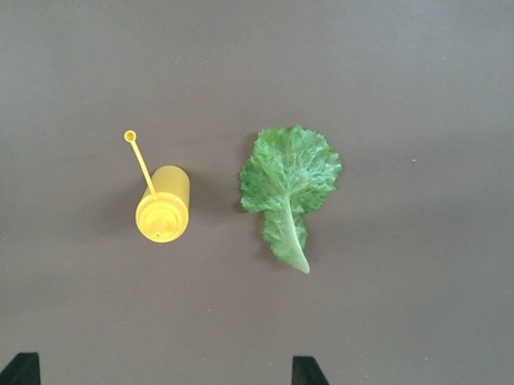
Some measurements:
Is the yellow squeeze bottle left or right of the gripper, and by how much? 18 mm to the left.
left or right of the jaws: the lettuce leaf Right.
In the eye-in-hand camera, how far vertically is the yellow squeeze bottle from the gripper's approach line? 35 mm up.
